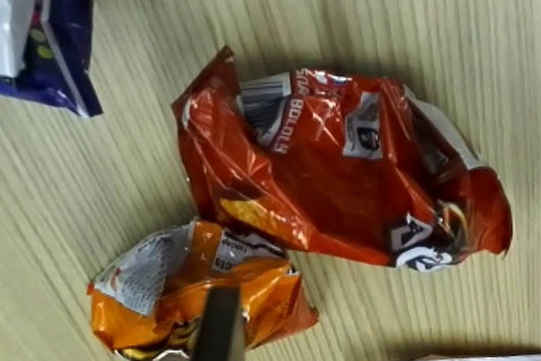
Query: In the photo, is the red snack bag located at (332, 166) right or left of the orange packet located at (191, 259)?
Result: right
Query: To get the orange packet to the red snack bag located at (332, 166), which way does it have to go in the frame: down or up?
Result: up
